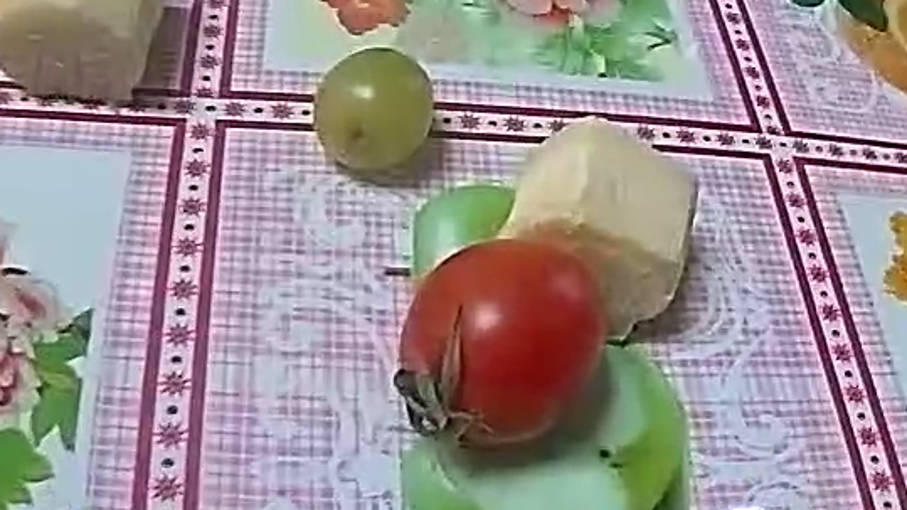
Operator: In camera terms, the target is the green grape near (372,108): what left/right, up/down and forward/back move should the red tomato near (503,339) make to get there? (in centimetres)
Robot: 2.0 to the left, then 3.9 up, then 3.9 forward
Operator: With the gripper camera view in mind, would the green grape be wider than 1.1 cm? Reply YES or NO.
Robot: YES
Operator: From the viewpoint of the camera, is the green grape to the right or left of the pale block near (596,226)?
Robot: left
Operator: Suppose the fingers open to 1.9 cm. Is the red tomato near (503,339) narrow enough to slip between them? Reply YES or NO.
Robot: NO
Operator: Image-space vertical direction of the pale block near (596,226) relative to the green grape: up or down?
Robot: down
